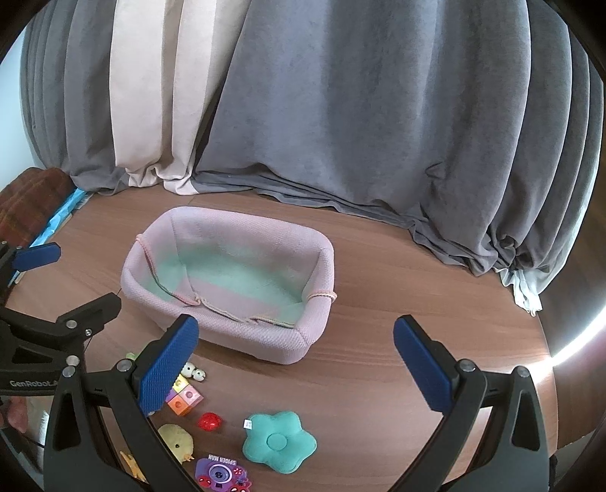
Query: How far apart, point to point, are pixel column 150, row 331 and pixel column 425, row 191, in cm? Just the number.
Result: 58.1
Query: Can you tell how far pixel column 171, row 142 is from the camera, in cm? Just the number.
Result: 45.5
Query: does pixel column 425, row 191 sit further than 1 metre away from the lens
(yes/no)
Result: no
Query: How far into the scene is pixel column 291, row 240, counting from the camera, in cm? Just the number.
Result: 27.3
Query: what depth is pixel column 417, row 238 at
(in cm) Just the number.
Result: 47.5
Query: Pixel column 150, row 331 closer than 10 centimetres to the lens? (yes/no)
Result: no
